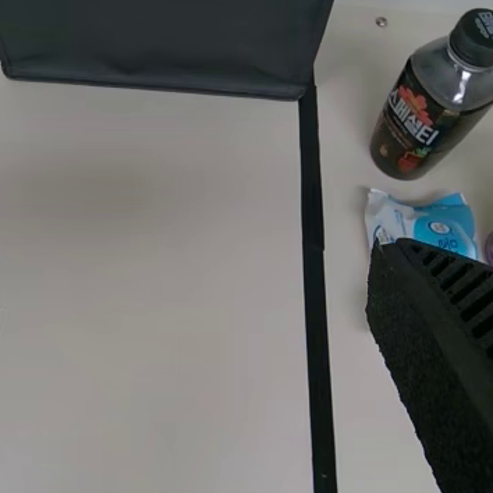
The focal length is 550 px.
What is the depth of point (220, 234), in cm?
47.0
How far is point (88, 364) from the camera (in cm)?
41.6
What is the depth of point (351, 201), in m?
0.496
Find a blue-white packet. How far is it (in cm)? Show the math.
Pixel: (440, 222)
Opposite edges: (364, 221), (474, 226)
Apparent span = √((474 - 364)² + (226 - 221)²) = 110 px
Real span ≈ 8.7 cm
Distance = focal length × real span / apparent span = 550 × 8.7 / 110 = 43.5 cm
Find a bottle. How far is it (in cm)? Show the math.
Pixel: (450, 81)
Opposite edges: (408, 61), (476, 123)
Apparent span = √((476 - 408)² + (123 - 61)²) = 92 px
Real span ≈ 7.1 cm
Distance = focal length × real span / apparent span = 550 × 7.1 / 92 = 42.4 cm
